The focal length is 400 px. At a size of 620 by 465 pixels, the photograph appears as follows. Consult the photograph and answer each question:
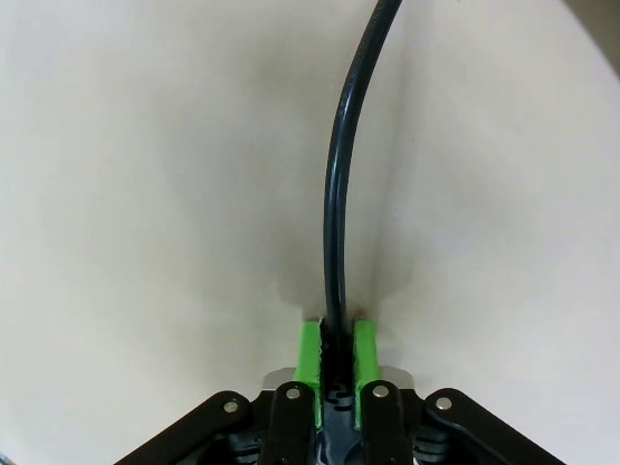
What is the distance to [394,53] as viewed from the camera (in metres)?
0.12

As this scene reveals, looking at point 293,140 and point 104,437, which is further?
point 104,437

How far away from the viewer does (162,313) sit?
6.12 inches

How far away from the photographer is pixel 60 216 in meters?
0.14

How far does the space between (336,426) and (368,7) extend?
14.4 centimetres

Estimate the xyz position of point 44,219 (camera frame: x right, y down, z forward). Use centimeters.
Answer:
(-11.1, -0.6, 14.3)

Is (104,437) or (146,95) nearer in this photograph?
(146,95)

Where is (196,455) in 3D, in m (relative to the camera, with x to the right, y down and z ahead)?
(-0.028, 0.054, 0.085)

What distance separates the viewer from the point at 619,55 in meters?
0.12

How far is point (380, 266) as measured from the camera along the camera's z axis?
14.8 centimetres

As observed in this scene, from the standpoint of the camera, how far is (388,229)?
0.14 metres

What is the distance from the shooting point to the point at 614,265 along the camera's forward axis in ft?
0.48

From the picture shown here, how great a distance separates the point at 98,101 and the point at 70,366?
125mm

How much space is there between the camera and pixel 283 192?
13.9 cm

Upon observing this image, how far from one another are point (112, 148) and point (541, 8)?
0.17m

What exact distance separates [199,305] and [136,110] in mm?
78

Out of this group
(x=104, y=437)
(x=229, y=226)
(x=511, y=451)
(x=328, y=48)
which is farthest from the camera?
(x=104, y=437)
